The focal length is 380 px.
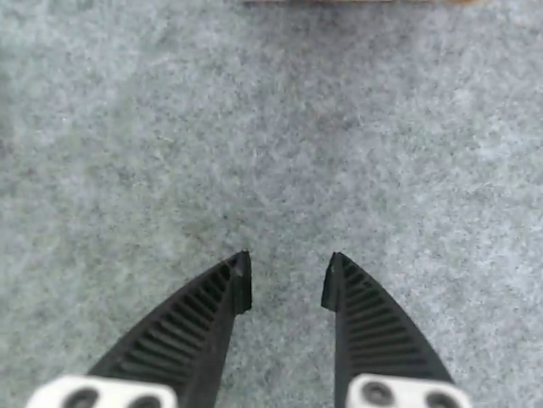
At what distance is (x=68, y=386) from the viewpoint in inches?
2.75

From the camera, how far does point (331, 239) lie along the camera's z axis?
147mm

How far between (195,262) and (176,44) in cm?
8.0

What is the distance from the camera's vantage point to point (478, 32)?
6.47 inches

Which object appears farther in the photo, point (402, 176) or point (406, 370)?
point (402, 176)

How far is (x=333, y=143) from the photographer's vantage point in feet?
0.492

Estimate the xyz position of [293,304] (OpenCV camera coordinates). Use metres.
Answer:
(0.009, 0.038, 0.142)

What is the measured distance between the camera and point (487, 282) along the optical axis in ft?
0.508

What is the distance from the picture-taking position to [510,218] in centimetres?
15.9

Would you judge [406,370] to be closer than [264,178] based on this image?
Yes

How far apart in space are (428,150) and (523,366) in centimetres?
9.5

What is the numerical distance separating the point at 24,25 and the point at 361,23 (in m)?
0.126

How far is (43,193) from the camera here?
131mm

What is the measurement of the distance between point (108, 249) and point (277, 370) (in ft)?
0.240

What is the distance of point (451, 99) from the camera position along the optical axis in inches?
6.29

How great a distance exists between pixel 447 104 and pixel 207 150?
10.0cm

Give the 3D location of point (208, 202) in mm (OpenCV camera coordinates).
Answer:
(-22, 1, 140)

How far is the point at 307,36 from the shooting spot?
0.152 metres

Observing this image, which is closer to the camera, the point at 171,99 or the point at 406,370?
the point at 406,370

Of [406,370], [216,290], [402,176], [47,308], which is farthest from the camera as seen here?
[402,176]

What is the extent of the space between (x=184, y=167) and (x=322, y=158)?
5.2cm

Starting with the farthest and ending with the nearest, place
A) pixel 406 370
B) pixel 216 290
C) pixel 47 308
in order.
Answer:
pixel 47 308
pixel 216 290
pixel 406 370

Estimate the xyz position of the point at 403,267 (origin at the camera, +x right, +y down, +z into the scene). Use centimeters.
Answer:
(5.3, 2.6, 15.0)
